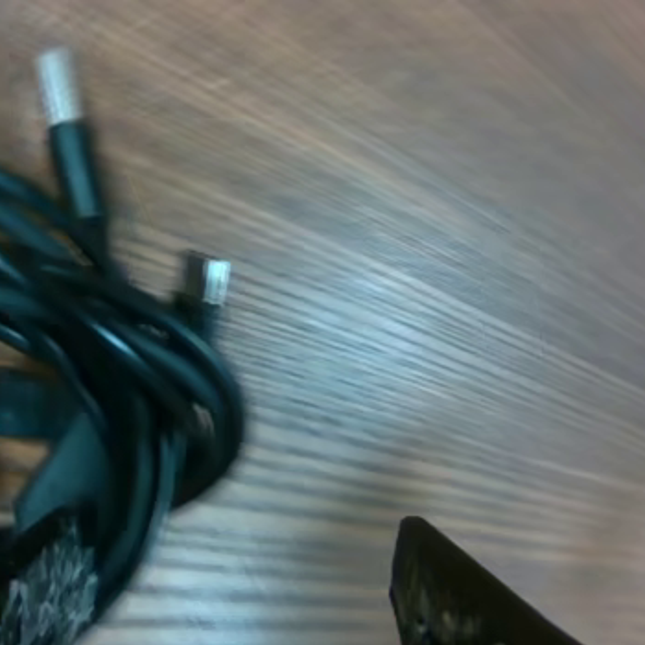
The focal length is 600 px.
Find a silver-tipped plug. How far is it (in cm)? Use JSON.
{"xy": [56, 83], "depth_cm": 10.8}
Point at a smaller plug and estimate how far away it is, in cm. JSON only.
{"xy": [207, 279], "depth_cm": 13.0}
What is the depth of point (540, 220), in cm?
17.2
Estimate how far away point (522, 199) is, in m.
0.167
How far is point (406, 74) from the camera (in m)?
0.140
